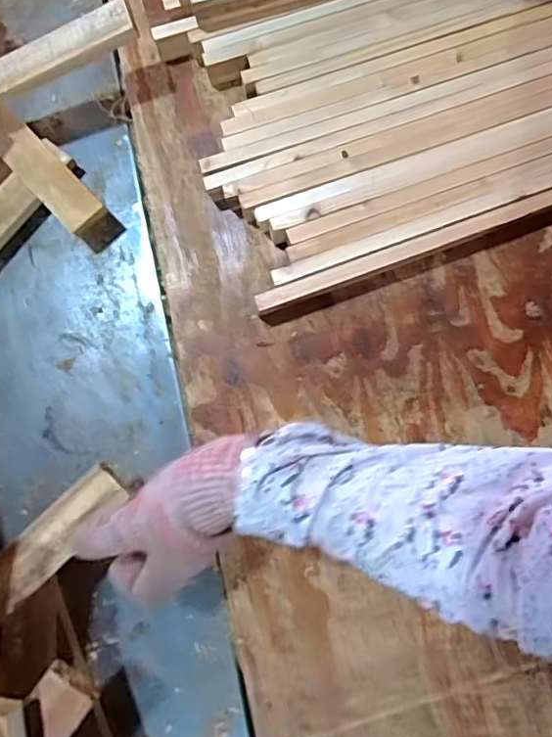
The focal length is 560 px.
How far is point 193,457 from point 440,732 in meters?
0.317

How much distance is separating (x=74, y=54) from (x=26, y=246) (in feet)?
0.654

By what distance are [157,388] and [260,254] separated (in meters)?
0.162

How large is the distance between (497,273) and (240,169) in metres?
0.271

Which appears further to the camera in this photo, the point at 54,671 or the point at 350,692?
the point at 350,692

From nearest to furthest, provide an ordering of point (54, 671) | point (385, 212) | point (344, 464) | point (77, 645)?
point (344, 464) → point (54, 671) → point (385, 212) → point (77, 645)

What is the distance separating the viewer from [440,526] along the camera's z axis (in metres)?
0.357

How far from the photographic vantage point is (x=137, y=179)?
576 mm

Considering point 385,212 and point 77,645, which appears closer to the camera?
point 385,212

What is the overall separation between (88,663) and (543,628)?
393mm

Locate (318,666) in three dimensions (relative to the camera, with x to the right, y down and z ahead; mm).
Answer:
(38, 234, 526)

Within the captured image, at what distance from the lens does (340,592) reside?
52.9cm

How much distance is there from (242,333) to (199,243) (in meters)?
0.100

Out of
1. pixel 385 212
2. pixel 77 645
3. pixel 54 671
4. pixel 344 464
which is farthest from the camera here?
pixel 77 645

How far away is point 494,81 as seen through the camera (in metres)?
0.493

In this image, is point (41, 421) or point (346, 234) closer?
point (346, 234)

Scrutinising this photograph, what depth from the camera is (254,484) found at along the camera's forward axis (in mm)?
391

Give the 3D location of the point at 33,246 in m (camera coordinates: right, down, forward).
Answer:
(-0.247, -0.132, 0.580)

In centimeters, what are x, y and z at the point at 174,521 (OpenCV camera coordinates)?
(-6.5, 9.4, 41.0)

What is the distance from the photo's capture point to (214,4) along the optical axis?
0.486 metres

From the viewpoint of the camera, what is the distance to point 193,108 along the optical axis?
1.819 feet

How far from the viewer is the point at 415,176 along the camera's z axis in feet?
1.639

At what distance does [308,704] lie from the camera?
0.528 metres
